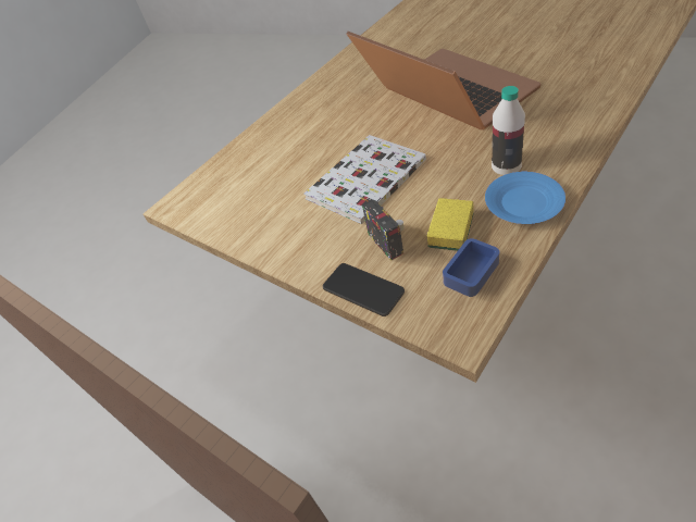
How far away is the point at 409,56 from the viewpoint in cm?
111.4

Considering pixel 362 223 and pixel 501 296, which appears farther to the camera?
pixel 362 223

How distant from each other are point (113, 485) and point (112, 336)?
2.079ft

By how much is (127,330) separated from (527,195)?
1.77m

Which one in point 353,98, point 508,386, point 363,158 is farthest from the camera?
point 508,386

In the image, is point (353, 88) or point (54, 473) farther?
point (54, 473)

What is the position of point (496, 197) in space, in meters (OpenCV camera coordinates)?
(0.292, -0.125, 1.045)

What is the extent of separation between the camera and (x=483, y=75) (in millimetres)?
1338

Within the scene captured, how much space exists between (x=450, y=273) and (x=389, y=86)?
25.08 inches

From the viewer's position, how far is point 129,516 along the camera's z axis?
1.71 m

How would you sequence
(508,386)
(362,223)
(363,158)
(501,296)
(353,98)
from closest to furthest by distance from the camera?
(501,296) < (362,223) < (363,158) < (353,98) < (508,386)

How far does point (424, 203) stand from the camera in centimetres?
108.4

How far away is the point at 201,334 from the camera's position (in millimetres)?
2144

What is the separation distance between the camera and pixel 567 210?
1.00m

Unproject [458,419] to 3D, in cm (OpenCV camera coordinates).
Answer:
(35.6, 50.8, 171.8)

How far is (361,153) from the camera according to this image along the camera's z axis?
3.954 feet

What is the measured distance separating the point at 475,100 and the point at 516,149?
10.75 inches

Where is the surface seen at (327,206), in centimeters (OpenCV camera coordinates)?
(-4.1, -11.4, 112.0)

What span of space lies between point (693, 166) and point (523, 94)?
1477 millimetres

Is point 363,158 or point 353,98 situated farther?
point 353,98

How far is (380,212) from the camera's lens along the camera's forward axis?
978 mm

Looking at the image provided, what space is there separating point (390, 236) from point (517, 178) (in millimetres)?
309

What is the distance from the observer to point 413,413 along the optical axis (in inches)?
69.24
